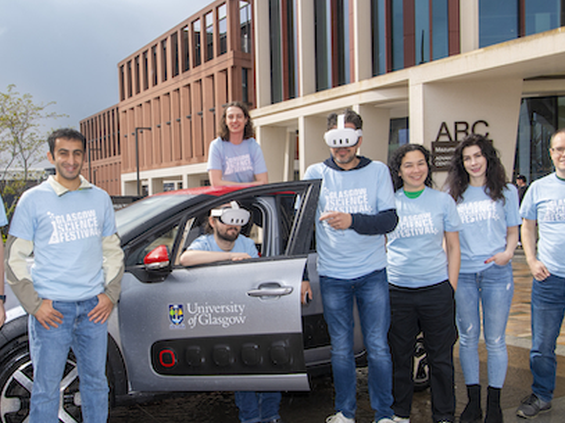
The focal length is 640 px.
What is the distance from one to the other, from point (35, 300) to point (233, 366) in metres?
1.12

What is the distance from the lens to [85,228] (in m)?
3.16

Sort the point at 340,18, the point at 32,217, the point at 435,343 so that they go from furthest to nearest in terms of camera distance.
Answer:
the point at 340,18 → the point at 435,343 → the point at 32,217

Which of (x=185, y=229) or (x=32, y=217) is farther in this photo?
(x=185, y=229)

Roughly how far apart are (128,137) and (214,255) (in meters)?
56.3

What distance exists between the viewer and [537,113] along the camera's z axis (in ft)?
71.5

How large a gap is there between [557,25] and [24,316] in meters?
18.3

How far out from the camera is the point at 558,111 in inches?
857

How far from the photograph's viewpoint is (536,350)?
4.32m

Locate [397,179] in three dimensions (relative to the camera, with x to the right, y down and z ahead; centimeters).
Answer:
(71, -20, 405)

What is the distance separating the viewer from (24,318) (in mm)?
3369

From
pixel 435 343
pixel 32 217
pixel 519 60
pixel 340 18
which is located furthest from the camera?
pixel 340 18

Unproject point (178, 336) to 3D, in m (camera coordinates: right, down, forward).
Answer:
(-0.57, 0.68, 3.48)

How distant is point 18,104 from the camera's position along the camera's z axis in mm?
17580

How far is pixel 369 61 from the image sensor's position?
819 inches

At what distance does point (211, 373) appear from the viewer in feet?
11.5

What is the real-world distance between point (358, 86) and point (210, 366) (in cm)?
1738

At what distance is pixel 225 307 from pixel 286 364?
17.8 inches

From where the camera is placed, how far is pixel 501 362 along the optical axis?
398 centimetres

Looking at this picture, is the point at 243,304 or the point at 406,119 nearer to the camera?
the point at 243,304

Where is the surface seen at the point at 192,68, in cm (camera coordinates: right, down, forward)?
(-644, -1016, 4570)

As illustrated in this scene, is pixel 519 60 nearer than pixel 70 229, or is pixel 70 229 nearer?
pixel 70 229

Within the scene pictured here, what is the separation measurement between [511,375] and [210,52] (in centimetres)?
4086
